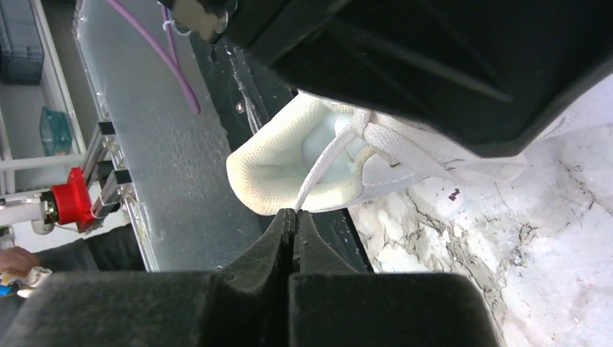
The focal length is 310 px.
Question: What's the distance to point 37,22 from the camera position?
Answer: From the lens, point 37,22 is about 180.4 cm away.

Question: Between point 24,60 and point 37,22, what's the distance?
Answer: distance from point 24,60 to point 37,22 is roughly 23.0 cm

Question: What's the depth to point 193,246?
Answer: Measured from the camera, point 193,246 is 51.3 cm away.

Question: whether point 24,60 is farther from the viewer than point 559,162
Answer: Yes.

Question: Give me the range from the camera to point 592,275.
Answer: Point 592,275 appears at a camera distance of 17.3 cm.

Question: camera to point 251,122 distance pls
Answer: Seen from the camera, point 251,122 lies at a depth of 35.1 cm.

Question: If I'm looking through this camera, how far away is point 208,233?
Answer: From the viewpoint of this photo, point 208,233 is 46.9 cm away.

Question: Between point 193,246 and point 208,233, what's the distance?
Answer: The distance of point 193,246 from point 208,233 is about 6.5 cm.

